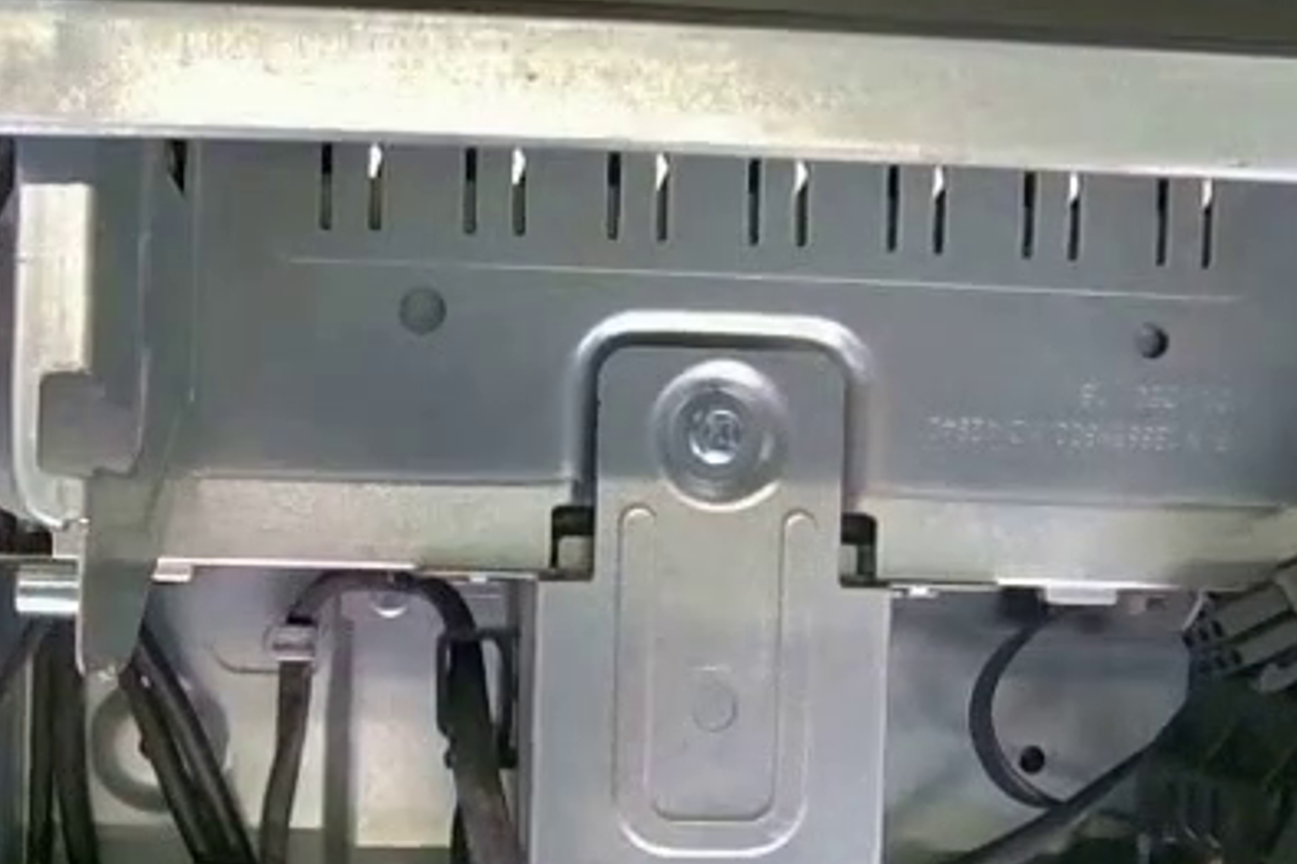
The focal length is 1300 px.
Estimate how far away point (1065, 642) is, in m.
0.280
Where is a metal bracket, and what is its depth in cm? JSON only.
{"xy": [710, 675], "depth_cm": 17.7}
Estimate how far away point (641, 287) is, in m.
0.175
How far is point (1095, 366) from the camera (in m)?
0.179
